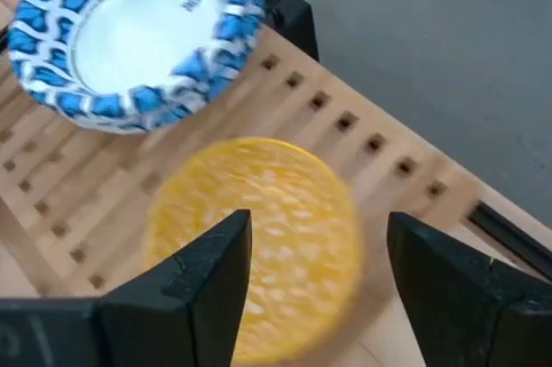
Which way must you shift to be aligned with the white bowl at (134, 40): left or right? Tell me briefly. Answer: Left, that's it.
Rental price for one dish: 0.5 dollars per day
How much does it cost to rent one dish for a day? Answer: Renting one dish costs 0.5 dollars per day.
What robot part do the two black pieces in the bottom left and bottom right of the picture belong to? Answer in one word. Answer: Gripper
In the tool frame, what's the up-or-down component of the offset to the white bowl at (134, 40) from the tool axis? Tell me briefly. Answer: Just 43 mm up.
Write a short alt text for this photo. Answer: A round yellow dish and a blue and white patterned dish sit on a slatted wooden surface.
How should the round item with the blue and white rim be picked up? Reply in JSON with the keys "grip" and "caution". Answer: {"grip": "Hold it gently by the rim", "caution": "Keep it level and avoid squeezing hard or dropping it"}
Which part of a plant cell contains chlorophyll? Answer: The chloroplasts
